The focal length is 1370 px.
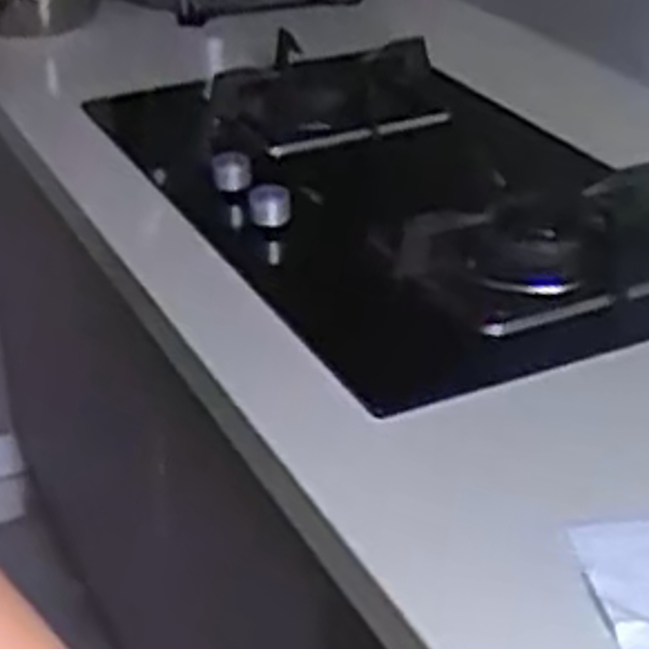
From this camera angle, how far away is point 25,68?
1676 mm

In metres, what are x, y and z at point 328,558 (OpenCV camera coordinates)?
(0.003, 0.145, 0.856)

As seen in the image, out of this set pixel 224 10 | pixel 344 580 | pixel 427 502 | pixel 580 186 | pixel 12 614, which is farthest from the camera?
pixel 224 10

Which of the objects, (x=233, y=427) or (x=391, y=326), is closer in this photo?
(x=233, y=427)

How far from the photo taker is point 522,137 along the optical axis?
143.6 centimetres

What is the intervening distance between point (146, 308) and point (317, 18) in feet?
2.503

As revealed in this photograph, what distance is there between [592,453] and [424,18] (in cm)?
79.1

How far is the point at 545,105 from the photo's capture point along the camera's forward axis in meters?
1.467

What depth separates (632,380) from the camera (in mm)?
1068

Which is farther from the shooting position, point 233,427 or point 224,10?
point 224,10

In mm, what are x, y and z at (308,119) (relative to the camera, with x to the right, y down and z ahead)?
(-16, -213, 1408)

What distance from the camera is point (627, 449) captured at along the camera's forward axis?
3.537 feet

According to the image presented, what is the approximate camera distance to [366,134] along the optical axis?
1376 mm

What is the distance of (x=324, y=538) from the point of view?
2.842 ft

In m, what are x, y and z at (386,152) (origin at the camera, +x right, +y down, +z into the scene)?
(0.065, -0.179, 1.420)

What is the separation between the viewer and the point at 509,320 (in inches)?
43.20

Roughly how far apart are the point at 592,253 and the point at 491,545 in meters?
0.247

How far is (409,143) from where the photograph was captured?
1453 mm

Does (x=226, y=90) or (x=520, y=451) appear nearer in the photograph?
(x=520, y=451)

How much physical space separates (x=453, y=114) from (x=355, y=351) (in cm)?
46.5

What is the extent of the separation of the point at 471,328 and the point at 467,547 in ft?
0.554

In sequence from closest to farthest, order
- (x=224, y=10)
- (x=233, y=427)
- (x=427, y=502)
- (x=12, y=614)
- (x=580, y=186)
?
1. (x=12, y=614)
2. (x=233, y=427)
3. (x=427, y=502)
4. (x=580, y=186)
5. (x=224, y=10)

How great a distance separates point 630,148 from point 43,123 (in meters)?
0.751
